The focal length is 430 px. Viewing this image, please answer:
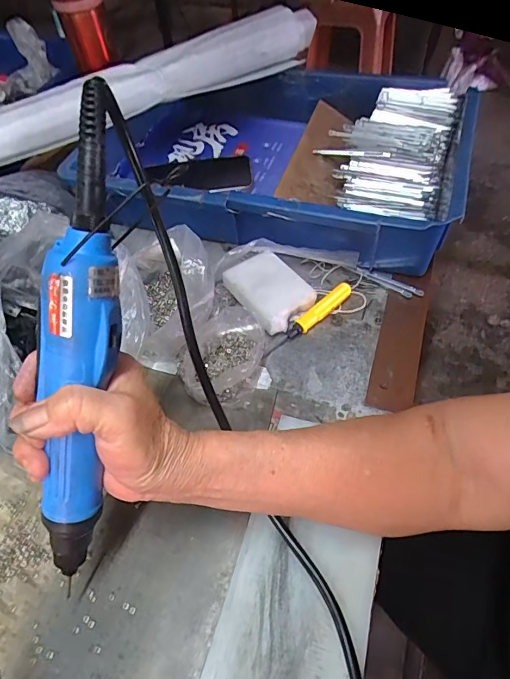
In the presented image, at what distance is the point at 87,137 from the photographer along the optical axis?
0.653 ft

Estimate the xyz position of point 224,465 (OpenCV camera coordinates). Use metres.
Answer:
(-0.018, 0.074, 0.256)

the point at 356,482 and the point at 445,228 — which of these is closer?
the point at 356,482

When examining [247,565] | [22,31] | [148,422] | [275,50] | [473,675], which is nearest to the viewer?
[148,422]

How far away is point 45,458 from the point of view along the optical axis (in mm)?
236

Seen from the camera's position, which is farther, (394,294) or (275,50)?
(275,50)

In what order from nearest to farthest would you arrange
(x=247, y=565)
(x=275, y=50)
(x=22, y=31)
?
(x=247, y=565), (x=275, y=50), (x=22, y=31)

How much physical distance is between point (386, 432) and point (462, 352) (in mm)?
902

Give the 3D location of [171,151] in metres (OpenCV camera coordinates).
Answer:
(-0.116, -0.261, 0.604)

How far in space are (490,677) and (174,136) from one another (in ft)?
2.266

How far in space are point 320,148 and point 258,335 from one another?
10.03 inches

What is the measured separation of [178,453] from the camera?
249 millimetres

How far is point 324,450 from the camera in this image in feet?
0.884

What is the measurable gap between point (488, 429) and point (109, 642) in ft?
0.914

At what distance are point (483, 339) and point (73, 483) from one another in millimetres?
1081

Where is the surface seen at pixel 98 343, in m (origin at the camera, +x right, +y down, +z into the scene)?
(-0.080, 0.002, 0.221)

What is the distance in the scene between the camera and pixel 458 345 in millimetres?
1080

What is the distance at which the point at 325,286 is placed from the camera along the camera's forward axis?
1.478 feet

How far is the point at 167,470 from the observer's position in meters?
0.245

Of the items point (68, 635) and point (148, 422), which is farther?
point (68, 635)

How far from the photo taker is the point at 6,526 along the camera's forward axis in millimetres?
337

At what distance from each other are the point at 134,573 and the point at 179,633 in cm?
5.1

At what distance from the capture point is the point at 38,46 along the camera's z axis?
581 millimetres
